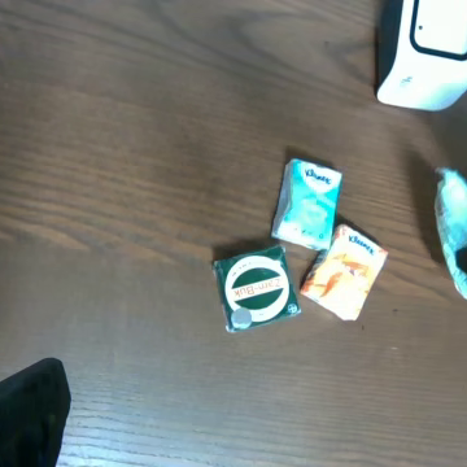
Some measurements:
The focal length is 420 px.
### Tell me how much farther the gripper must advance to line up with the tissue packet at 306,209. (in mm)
276 mm

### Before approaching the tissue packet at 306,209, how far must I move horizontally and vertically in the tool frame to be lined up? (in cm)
right 3.4 cm, then down 7.3 cm

